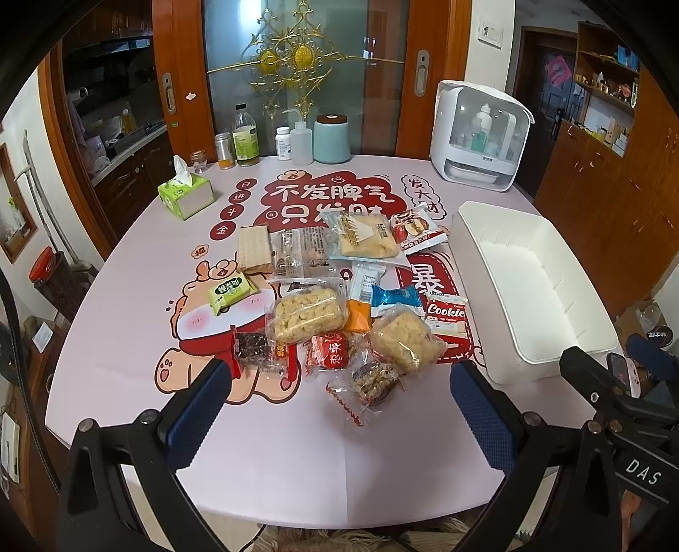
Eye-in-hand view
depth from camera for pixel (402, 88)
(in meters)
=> Around 0.603 meters
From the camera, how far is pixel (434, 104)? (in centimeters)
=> Around 62.0 centimeters
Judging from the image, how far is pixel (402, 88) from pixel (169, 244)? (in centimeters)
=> Around 76.3 centimeters
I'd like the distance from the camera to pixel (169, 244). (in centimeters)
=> Around 45.8 centimeters
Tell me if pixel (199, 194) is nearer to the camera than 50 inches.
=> Yes
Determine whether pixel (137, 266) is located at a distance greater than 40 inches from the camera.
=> No
